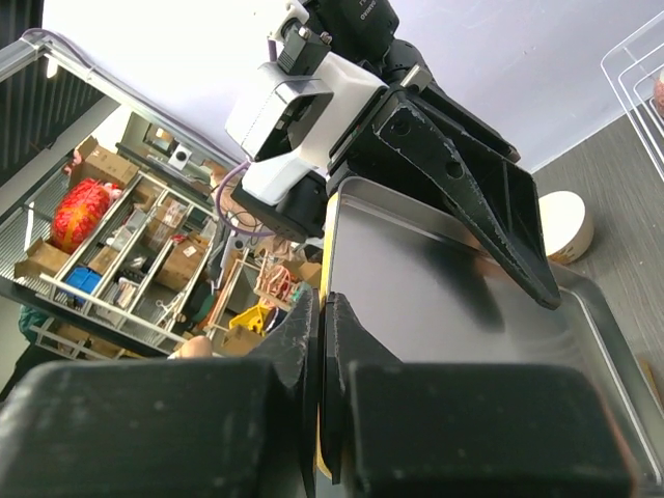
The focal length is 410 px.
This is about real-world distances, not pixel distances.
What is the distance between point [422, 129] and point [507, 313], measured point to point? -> About 9.9cm
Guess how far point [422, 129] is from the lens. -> About 18.9cm
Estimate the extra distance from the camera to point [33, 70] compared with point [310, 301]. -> About 323.4cm
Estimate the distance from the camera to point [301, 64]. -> About 18.0cm
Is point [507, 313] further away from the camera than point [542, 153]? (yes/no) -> No
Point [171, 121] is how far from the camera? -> About 92.9cm
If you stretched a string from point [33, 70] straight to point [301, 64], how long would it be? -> About 427.8cm
